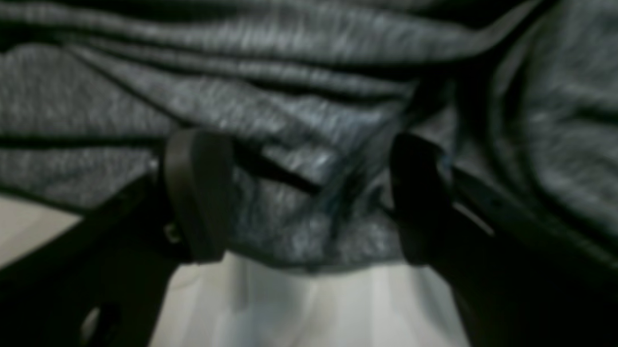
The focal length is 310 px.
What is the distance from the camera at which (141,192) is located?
73mm

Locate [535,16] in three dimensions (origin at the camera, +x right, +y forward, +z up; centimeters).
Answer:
(7.1, 9.8, 4.9)

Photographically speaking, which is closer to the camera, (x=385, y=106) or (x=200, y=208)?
(x=200, y=208)

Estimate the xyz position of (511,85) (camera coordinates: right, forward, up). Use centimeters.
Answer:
(6.9, 10.7, 3.0)

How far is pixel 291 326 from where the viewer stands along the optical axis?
12.0 cm

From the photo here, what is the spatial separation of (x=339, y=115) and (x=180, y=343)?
0.337 ft

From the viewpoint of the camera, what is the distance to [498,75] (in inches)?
4.15

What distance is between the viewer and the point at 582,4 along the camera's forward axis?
132 millimetres

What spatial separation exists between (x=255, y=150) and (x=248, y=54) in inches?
1.29

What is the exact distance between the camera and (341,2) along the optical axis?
109 millimetres

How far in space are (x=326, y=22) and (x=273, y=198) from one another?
0.06m

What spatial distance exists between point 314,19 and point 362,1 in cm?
1.8

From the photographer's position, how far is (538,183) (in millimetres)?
108

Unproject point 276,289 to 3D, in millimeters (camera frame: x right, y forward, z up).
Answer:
(-13, 123, -46)

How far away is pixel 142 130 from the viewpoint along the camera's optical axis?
0.11m

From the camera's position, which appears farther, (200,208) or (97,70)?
(97,70)

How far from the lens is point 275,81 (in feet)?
0.36

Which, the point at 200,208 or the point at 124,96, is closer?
the point at 200,208

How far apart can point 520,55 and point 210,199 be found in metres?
0.11

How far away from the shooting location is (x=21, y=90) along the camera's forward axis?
119 mm

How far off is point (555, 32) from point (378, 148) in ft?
0.21
